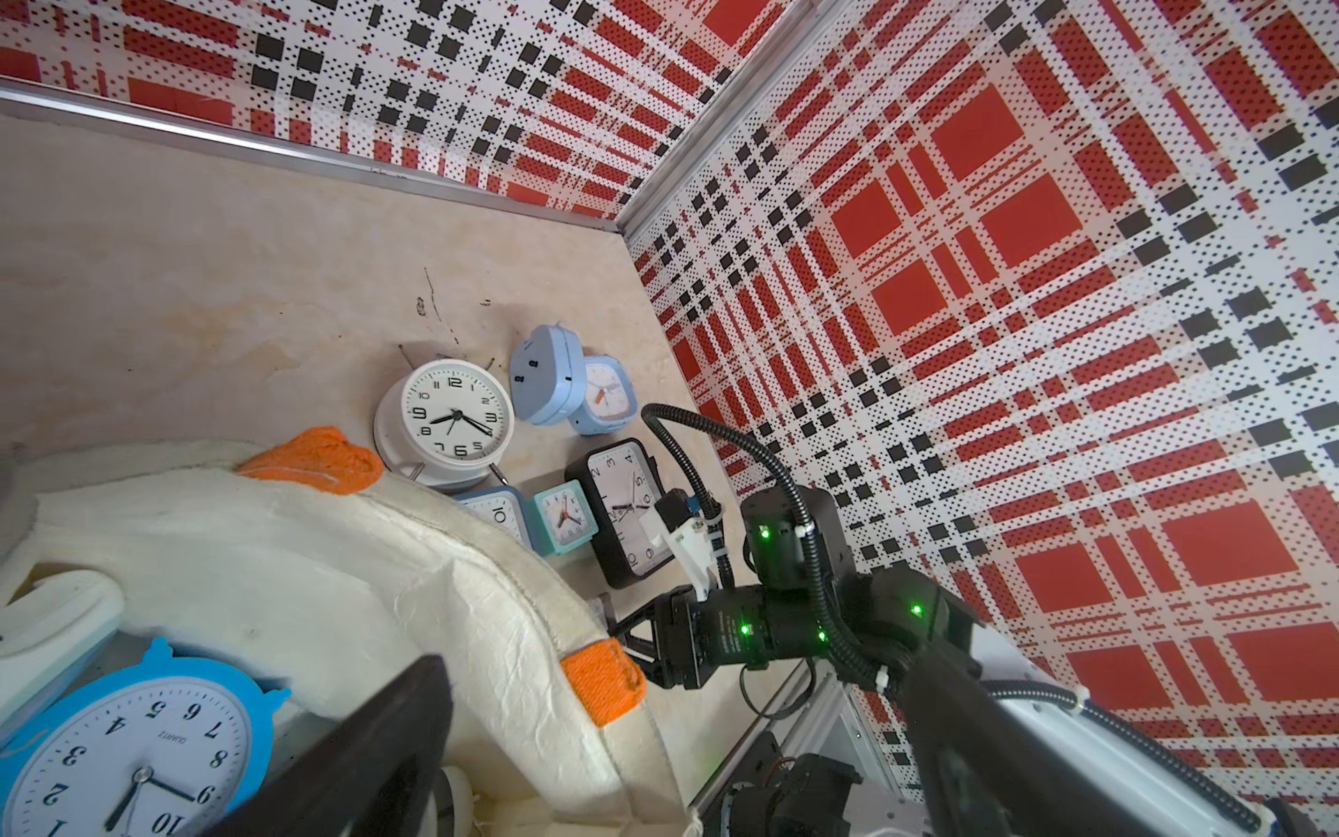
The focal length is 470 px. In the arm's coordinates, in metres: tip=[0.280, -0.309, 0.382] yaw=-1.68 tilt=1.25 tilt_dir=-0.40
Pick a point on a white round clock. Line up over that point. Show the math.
White round clock: pixel (448, 423)
Where the gripper would land: (323, 773)
Gap right in the picture ≈ -0.006 m, ignoring height (the point only appears right of the landing spot because of the viewpoint)
Gap up in the picture ≈ 0.243 m
Picture right, in the arm's axes = (cos(yaw), sin(yaw)) = (cos(-1.68), sin(-1.68)) = (-0.109, -0.994)
Picture up, in the arm's axes = (-sin(yaw), cos(yaw)) = (0.994, -0.109)
Move = gap right × picture right + gap up × picture up = -0.006 × (-0.109, -0.994) + 0.243 × (0.994, -0.109) = (0.242, -0.021) m
New position = tip + move = (0.280, -0.309) + (0.242, -0.021) = (0.522, -0.330) m
Length of the move = √(0.242² + (-0.021)²) = 0.243 m
Lined up to begin with (within 0.02 m)? 0.243 ≥ 0.02, so no
